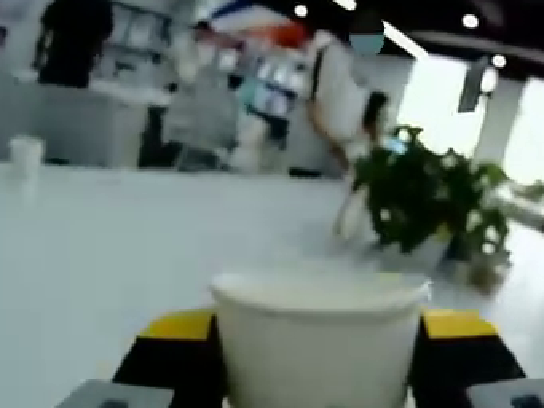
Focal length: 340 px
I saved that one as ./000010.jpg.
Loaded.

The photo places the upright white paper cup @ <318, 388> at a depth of 7.8 cm.
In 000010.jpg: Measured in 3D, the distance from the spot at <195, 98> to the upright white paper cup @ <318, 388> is 242.4 cm.
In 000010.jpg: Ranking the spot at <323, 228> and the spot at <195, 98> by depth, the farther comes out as the spot at <195, 98>.
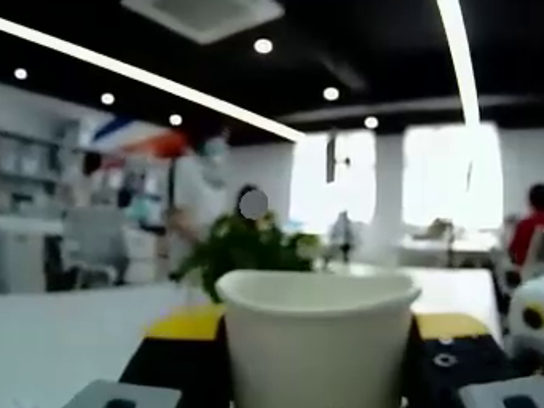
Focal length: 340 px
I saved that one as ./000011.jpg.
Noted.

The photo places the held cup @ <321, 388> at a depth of 7.8 cm.
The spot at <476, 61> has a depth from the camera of 311.2 cm.
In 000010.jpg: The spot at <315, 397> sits 7.8 cm from the camera.
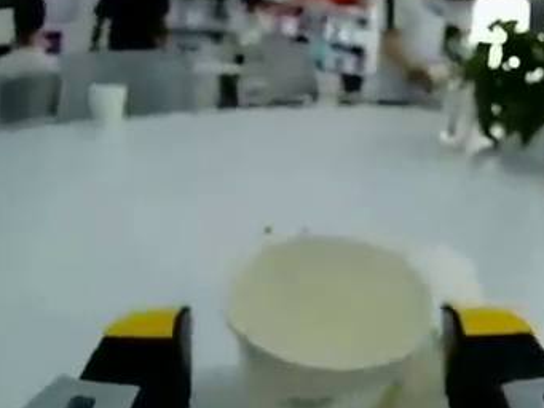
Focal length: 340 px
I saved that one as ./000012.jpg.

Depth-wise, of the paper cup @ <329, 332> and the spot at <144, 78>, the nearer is the paper cup @ <329, 332>.
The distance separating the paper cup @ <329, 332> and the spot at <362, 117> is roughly 89.3 cm.
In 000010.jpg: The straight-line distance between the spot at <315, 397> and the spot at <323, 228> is 78.3 cm.
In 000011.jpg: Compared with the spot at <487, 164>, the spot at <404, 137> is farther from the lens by 71.7 cm.
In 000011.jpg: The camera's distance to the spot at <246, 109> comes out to 521.7 cm.
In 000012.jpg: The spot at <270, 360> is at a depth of 9.6 cm.
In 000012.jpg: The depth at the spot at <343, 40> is 500.7 cm.
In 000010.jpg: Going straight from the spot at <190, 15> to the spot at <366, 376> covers 536.8 cm.
